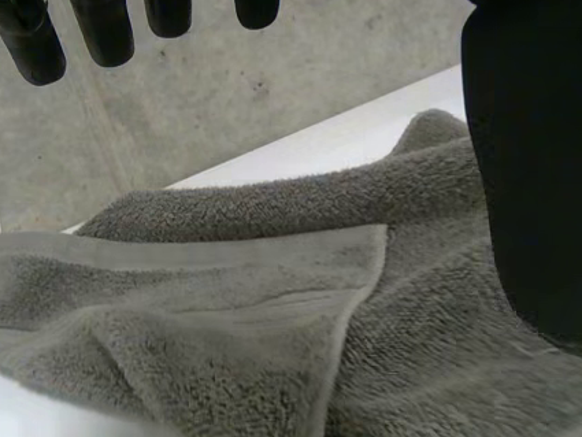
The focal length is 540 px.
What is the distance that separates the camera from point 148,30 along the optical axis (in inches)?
24.99

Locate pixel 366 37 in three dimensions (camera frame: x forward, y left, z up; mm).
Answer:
(792, -110, 264)

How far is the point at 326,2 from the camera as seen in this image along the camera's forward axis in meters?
0.750

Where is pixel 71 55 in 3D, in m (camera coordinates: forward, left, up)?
(0.597, 0.246, 0.183)

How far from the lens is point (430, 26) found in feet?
2.784

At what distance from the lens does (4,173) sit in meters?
0.585

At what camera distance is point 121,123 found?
639 mm

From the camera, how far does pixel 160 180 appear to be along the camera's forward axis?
0.675 meters

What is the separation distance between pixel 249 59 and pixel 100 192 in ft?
0.847

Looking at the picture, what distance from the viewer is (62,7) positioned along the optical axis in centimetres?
58.5

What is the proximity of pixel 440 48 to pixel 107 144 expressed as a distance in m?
0.543

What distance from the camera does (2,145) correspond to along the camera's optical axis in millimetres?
579

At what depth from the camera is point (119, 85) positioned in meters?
0.631

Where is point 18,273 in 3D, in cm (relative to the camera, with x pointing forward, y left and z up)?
(35.7, 18.4, -3.7)
